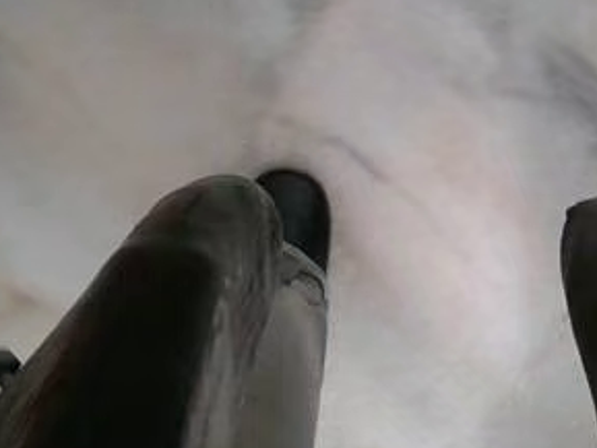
Prompt: is pixel (178, 116) further away than 10 in from cam
Response: yes

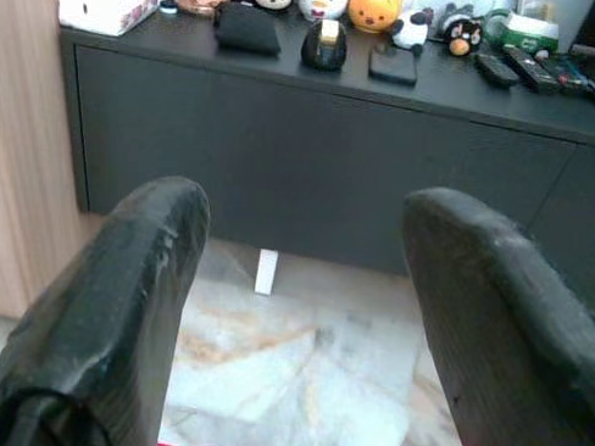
Prompt: is pixel (244, 421) further away than 30 in from cam
Response: yes

